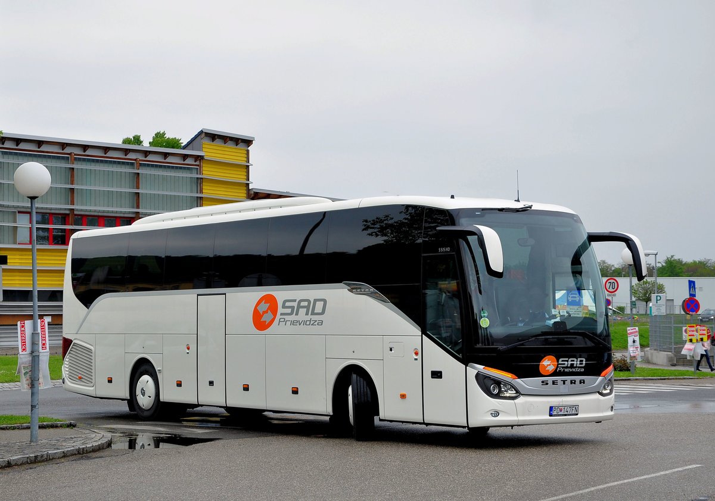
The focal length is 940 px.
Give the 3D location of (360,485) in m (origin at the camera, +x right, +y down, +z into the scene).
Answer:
(0.03, 2.44, 9.77)

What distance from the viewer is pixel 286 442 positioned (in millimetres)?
14258

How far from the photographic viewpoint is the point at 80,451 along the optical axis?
42.2 feet

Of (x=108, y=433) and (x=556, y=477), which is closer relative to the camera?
(x=556, y=477)

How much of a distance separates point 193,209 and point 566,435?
26.8ft

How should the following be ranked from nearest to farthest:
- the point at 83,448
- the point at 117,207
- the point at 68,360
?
the point at 83,448 → the point at 68,360 → the point at 117,207

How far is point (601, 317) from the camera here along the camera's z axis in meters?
13.4

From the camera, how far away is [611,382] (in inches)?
530

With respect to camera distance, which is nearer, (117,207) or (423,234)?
(423,234)

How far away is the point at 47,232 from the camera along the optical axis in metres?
45.6

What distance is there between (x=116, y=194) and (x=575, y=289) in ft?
122

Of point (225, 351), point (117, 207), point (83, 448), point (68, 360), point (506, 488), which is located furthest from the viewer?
point (117, 207)

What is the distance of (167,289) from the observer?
1808cm

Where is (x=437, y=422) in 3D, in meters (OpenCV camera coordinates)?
(1.12, 2.40, 13.11)

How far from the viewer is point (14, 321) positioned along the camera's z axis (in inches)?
1753

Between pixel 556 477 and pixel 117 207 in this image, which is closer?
pixel 556 477

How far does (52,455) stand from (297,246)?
5.15 m

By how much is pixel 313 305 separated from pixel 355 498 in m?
6.33

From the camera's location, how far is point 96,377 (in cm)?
1991

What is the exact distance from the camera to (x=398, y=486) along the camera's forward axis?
31.8 ft

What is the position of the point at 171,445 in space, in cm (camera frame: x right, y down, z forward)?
(-276, 290, 1401)

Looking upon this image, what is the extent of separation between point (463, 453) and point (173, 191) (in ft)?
125

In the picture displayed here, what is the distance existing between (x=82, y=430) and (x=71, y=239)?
664 cm
